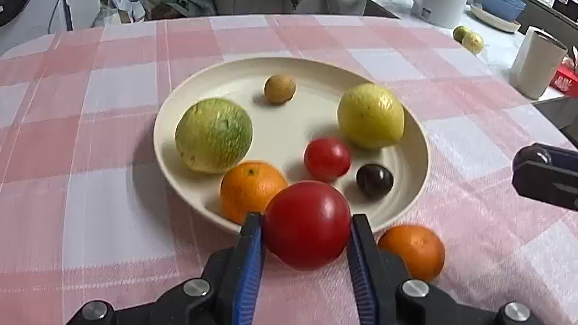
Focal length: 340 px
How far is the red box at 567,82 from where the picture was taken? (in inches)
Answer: 26.0 in.
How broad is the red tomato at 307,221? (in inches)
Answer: 1.2 in wide.
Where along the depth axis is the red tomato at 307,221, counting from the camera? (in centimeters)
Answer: 10.5 cm or so.
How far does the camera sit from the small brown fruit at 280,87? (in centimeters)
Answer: The camera is 28.3 cm from the small brown fruit at 280,87.
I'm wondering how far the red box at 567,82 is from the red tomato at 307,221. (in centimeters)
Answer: Roughly 86.7 cm in a straight line.
